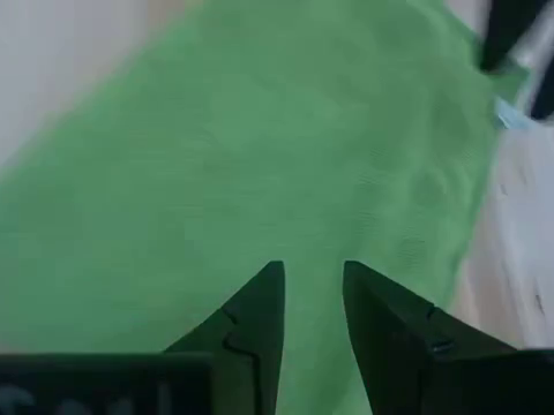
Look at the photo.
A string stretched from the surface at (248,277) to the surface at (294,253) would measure 0.025 m.
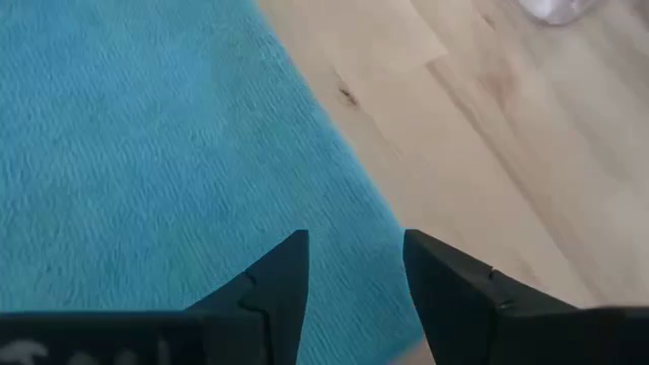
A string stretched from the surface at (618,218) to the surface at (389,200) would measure 0.133 m.
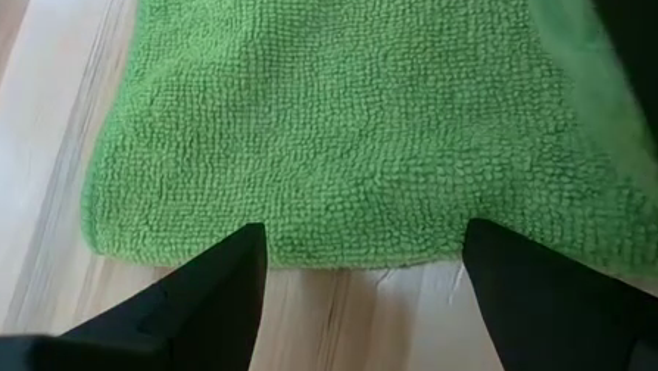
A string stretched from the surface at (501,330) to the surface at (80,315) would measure 0.120 m.
